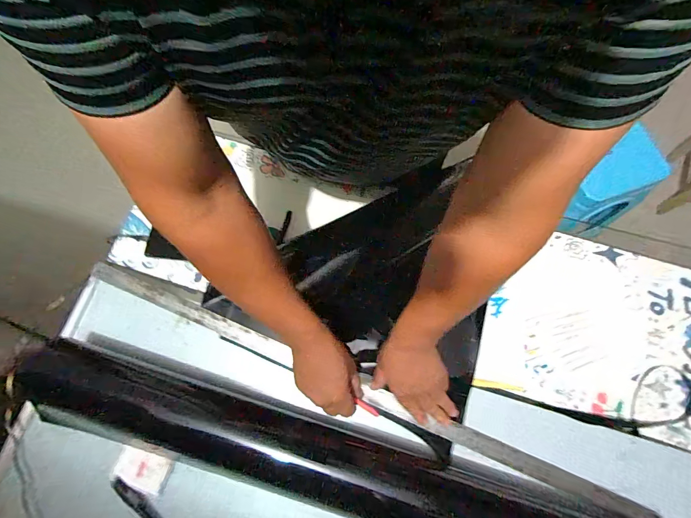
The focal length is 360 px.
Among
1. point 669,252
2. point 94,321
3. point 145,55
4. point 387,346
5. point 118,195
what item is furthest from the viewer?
point 669,252

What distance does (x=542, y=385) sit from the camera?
60.2 cm

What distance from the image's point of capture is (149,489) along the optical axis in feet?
1.833

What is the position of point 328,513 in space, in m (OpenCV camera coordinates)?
(-0.028, 0.424, 0.592)

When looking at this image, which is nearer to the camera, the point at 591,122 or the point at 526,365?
the point at 591,122

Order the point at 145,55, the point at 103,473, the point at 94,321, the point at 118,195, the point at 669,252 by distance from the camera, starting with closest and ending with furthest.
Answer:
the point at 145,55
the point at 103,473
the point at 94,321
the point at 118,195
the point at 669,252

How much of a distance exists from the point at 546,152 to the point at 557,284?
18.95 inches

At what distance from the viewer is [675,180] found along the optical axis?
5.009 ft

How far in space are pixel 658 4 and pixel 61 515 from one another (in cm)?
88.9

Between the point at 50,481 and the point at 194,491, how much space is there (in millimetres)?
228

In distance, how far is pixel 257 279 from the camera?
40.5cm

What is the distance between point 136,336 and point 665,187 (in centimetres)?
204.3

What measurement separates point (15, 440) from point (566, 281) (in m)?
0.987

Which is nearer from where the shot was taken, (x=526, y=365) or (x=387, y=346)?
(x=387, y=346)

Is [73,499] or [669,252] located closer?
[73,499]

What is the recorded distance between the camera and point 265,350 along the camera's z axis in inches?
24.83

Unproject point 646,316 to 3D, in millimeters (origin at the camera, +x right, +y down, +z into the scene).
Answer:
(547, 105, 648)

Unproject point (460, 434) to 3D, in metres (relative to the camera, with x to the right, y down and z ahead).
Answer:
(0.191, 0.292, 0.593)

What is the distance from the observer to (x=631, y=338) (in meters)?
0.635

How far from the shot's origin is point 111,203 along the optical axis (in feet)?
2.310

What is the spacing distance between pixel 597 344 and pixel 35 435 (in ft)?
3.148

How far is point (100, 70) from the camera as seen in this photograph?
234 mm

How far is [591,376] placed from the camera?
0.603 m
